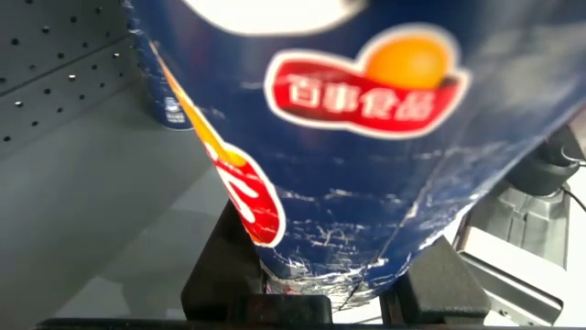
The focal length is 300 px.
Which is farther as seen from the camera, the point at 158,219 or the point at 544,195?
the point at 544,195

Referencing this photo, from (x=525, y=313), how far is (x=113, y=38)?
0.564 metres

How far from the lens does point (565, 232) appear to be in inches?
16.50

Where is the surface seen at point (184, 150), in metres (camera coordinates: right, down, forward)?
(-0.111, -0.020, 0.309)

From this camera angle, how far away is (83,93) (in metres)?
0.306

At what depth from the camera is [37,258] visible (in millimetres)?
225

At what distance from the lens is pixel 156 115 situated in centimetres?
31.5

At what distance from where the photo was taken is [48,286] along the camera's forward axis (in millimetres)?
216

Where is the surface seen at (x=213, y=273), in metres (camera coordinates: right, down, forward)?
(-0.020, 0.027, 0.077)

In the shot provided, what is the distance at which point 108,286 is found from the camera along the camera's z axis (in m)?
0.225

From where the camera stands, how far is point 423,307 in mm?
70

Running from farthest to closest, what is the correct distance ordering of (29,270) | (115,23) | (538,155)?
(538,155) > (115,23) > (29,270)

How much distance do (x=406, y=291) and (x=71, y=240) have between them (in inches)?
10.29

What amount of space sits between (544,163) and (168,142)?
0.492 metres

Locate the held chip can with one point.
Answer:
[366,165]

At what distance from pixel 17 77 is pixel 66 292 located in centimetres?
18.4

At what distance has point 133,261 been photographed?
0.238m

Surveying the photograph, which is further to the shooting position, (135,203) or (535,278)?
(535,278)
